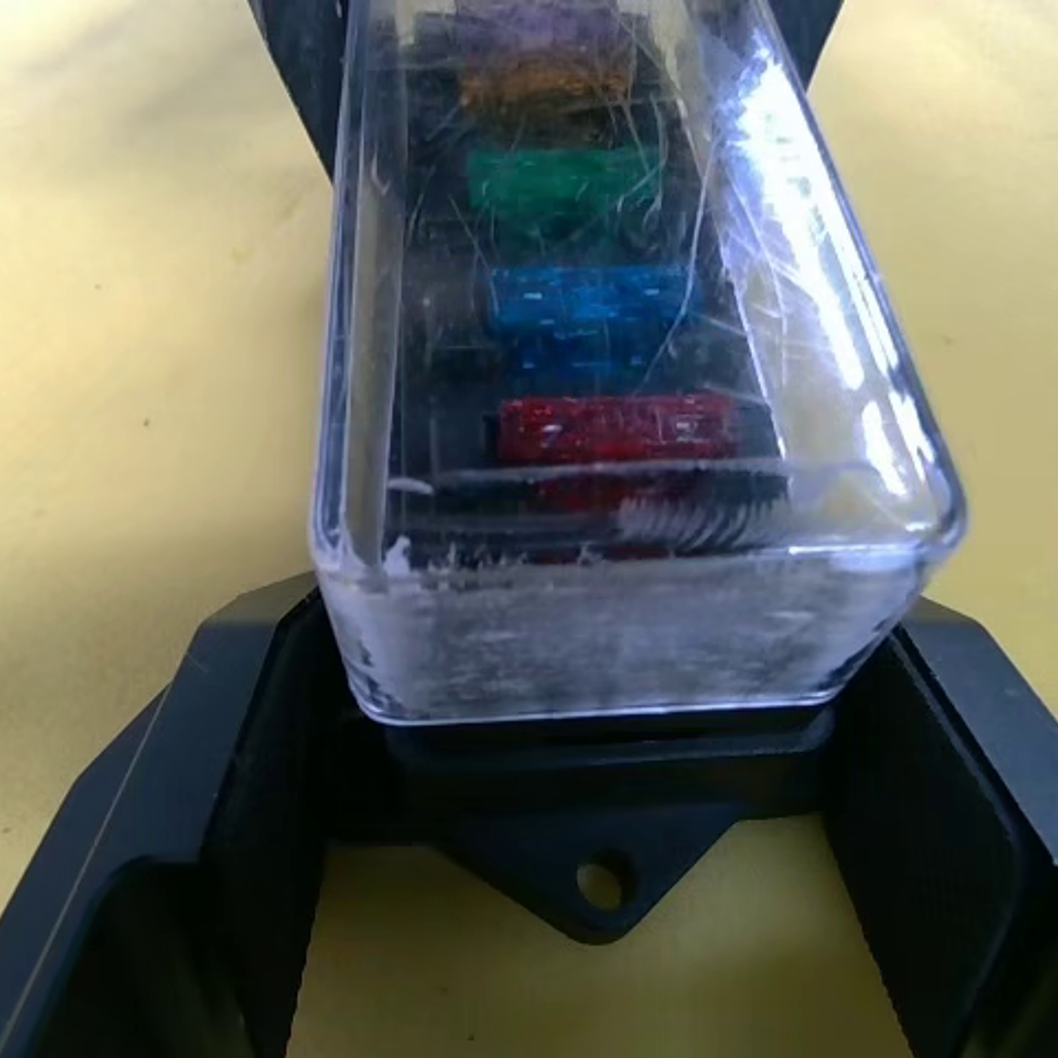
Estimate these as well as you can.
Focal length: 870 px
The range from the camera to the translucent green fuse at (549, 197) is 8 centimeters.
